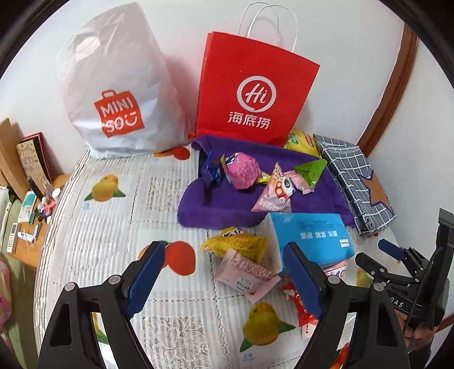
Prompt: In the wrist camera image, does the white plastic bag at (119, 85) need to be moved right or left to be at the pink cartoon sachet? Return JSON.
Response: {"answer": "right"}

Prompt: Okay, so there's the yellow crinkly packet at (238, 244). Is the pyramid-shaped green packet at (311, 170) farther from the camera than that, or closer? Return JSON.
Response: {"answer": "farther"}

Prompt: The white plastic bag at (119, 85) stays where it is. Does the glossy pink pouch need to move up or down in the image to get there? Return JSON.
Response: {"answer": "up"}

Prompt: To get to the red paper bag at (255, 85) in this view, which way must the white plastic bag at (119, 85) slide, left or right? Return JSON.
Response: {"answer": "right"}

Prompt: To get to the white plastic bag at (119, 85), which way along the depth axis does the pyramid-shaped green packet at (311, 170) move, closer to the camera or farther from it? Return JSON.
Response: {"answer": "closer"}

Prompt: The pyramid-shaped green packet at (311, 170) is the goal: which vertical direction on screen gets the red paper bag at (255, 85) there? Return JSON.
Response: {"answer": "down"}

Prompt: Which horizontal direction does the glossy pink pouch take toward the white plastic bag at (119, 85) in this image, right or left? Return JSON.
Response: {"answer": "left"}

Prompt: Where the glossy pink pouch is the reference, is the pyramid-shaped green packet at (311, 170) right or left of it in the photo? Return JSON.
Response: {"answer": "right"}

